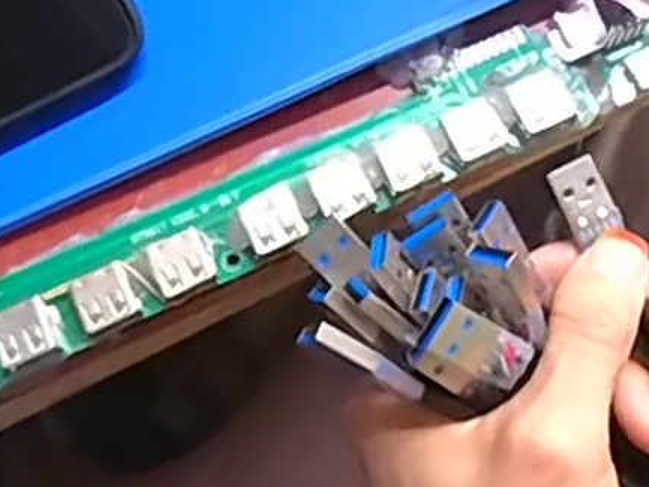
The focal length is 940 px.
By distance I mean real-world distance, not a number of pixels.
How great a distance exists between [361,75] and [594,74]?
2.36 inches

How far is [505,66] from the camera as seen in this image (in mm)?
239

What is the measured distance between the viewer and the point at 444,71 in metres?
0.242

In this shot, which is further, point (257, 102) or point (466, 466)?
point (257, 102)

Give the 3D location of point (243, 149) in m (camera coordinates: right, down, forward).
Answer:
(-0.020, -0.024, 0.244)

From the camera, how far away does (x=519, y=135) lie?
229mm

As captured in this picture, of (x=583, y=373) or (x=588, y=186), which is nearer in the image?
(x=583, y=373)

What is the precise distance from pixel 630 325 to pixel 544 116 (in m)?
0.056

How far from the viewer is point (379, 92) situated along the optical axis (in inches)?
9.57

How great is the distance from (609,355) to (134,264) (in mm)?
112

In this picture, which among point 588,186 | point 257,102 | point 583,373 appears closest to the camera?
point 583,373

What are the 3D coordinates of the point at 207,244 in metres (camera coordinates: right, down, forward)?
(-0.028, 0.000, 0.230)

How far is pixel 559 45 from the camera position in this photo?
24.0 cm

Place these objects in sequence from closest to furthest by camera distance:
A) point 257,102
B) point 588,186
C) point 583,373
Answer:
point 583,373, point 588,186, point 257,102

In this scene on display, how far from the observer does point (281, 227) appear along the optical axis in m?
0.226

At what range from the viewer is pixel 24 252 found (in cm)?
24.2

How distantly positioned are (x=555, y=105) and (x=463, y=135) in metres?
0.024

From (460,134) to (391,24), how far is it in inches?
1.50

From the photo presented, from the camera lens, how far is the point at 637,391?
8.79 inches

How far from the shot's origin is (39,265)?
23.6cm

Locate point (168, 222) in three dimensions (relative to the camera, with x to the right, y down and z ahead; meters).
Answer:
(-0.038, -0.005, 0.235)

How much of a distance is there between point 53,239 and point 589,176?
13.4 centimetres
